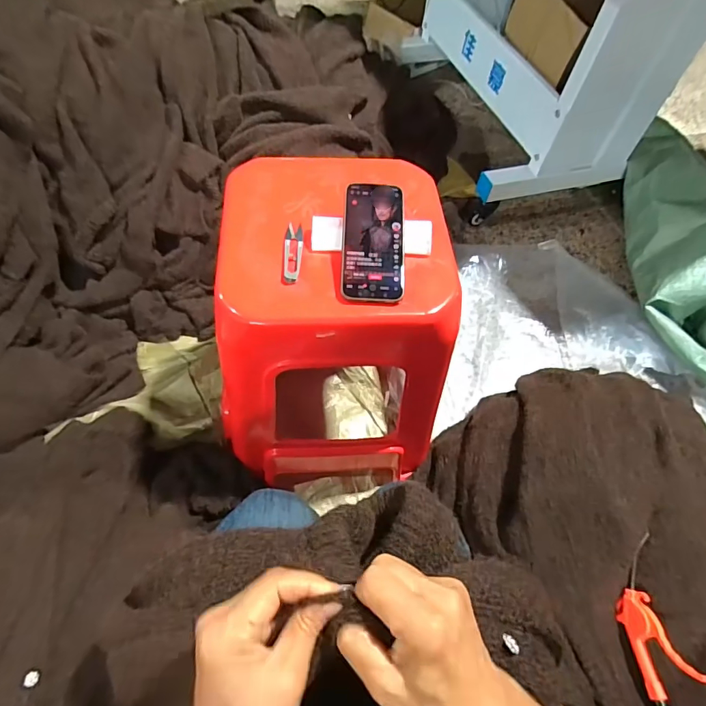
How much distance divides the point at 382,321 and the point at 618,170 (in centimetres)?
119.3

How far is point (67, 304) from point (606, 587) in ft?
3.887

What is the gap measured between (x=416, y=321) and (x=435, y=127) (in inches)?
42.90

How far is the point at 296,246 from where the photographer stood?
570mm

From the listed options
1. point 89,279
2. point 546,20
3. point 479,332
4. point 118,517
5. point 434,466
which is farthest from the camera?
point 546,20

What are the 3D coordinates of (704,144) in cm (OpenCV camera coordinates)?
(139.6, -82.9, 176.7)

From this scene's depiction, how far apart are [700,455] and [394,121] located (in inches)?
45.21

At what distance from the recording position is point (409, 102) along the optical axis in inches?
52.21

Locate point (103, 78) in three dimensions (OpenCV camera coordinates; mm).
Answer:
(-507, -557, 904)

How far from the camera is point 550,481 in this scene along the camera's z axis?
2.256ft

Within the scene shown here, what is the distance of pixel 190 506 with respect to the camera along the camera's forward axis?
79.5cm

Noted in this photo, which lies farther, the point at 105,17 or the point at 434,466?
the point at 105,17

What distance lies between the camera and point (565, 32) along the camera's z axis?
4.138ft

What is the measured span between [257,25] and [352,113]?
293 millimetres

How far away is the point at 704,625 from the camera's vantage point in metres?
0.678

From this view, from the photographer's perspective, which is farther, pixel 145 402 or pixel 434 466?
pixel 145 402

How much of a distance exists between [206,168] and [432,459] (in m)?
0.820

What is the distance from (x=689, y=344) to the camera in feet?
3.378

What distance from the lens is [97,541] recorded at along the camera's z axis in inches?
27.06

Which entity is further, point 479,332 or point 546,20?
point 546,20

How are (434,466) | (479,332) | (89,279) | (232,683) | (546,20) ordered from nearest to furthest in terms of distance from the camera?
(232,683) → (434,466) → (89,279) → (479,332) → (546,20)

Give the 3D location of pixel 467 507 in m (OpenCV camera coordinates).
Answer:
(0.198, 0.268, 0.770)

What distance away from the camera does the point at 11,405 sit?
881mm
